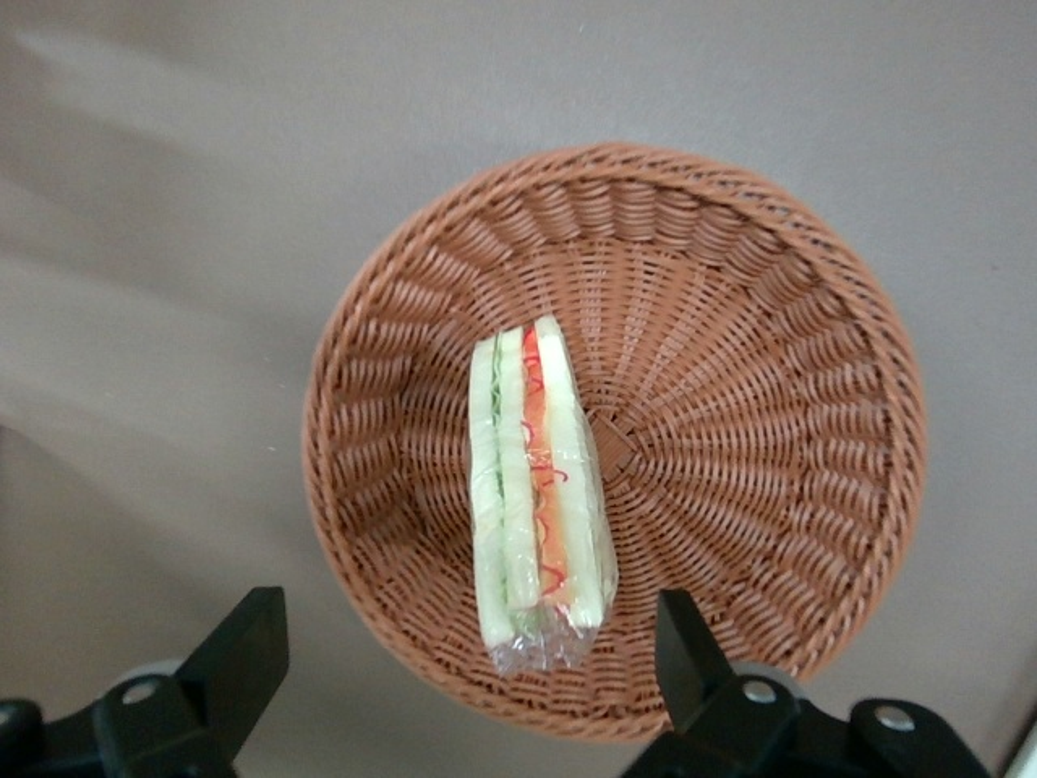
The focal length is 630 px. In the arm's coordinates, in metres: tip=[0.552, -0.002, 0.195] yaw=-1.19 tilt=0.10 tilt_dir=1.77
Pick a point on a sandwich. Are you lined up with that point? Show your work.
Sandwich: pixel (538, 493)
Where the gripper would land: (515, 488)
Error right in the image: about 0.010 m
Error up in the image: about -0.002 m
Image right, in the arm's axes = (cos(yaw), sin(yaw)) = (cos(-1.19), sin(-1.19)) = (0.372, -0.928)
Image up, in the arm's axes = (-sin(yaw), cos(yaw)) = (0.928, 0.372)
Move = error right * image right + error up * image up = 0.010 * (0.372, -0.928) + (-0.002) * (0.928, 0.372) = (0.002, -0.010) m
Goal = tip + move = (0.552, -0.002) + (0.002, -0.010) = (0.554, -0.012) m
Length of the move = sqrt(0.002^2 + (-0.010)^2) = 0.010 m
Lined up (within 0.02 m)? 0.010 < 0.02, so yes
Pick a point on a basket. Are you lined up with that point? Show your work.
Basket: pixel (776, 406)
Where the gripper would land: (515, 488)
Error right in the image: about 0.128 m
Error up in the image: about 0.022 m
Image right, in the arm's axes = (cos(yaw), sin(yaw)) = (cos(-1.19), sin(-1.19)) = (0.372, -0.928)
Image up, in the arm's axes = (-sin(yaw), cos(yaw)) = (0.928, 0.372)
Move = error right * image right + error up * image up = 0.128 * (0.372, -0.928) + 0.022 * (0.928, 0.372) = (0.068, -0.111) m
Goal = tip + move = (0.552, -0.002) + (0.068, -0.111) = (0.620, -0.113) m
Length of the move = sqrt(0.068^2 + (-0.111)^2) = 0.130 m
Lined up (within 0.02 m)? 0.130 >= 0.02, so no
